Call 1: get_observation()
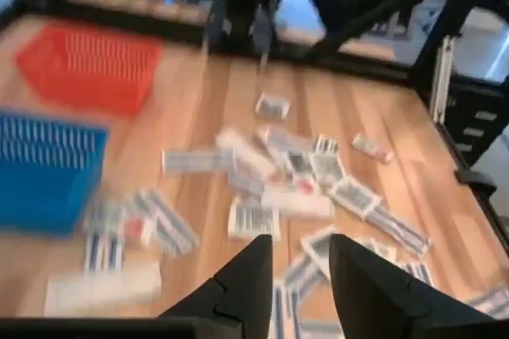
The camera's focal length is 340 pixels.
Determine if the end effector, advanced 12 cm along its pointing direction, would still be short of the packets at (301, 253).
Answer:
yes
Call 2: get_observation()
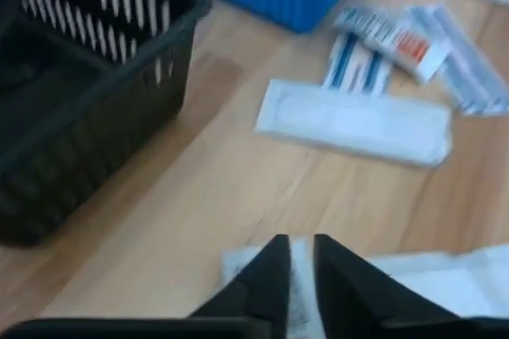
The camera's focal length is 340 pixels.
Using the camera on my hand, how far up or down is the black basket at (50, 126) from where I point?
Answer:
4.1 cm up in the tool frame.
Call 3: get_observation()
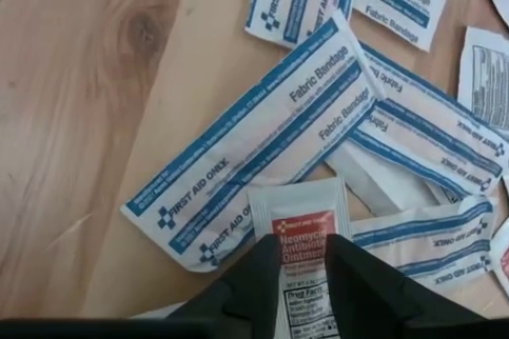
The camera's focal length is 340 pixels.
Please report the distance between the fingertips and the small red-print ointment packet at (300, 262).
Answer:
approx 0.3 cm
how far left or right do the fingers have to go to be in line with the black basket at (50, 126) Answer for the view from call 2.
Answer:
7.1 cm left, roughly.
